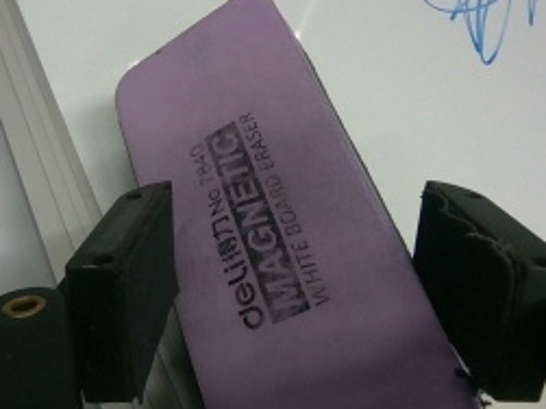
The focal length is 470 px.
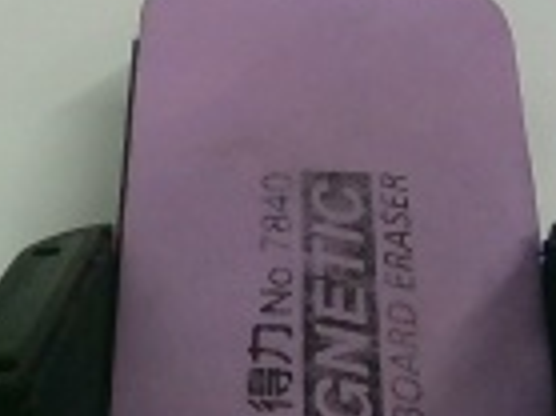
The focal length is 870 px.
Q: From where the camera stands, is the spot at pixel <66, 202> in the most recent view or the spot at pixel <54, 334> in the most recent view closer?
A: The spot at pixel <54, 334> in the most recent view
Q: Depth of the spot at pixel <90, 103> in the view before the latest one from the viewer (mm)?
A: 154 mm
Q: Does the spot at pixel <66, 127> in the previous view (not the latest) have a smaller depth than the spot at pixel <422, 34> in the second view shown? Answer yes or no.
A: No
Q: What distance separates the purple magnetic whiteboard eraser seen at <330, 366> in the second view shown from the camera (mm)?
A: 86 mm
